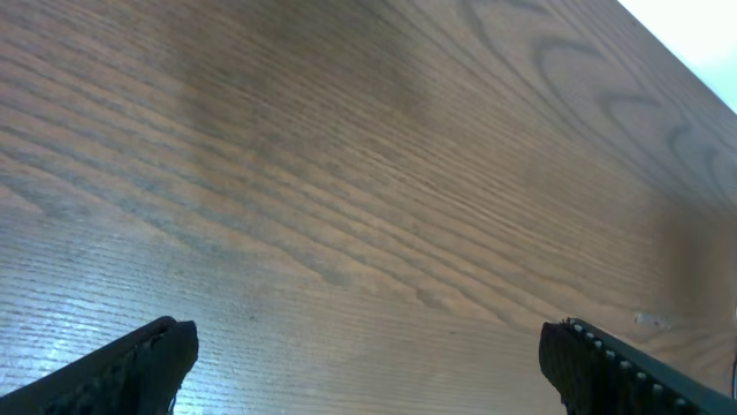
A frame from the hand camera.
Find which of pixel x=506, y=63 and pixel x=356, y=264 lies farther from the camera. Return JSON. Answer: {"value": "pixel x=506, y=63"}
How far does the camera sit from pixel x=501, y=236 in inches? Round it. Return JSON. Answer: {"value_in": 13}
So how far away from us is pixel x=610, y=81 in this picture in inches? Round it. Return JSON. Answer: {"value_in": 15}
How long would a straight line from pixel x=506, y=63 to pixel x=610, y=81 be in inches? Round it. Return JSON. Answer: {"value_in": 6}
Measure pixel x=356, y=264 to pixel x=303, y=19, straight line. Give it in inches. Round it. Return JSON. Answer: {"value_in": 7}
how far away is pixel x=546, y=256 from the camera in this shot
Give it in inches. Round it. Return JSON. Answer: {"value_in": 14}
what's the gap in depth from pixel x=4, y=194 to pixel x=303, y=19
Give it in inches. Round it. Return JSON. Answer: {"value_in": 2}
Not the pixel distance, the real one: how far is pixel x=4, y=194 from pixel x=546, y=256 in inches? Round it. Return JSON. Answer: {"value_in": 16}
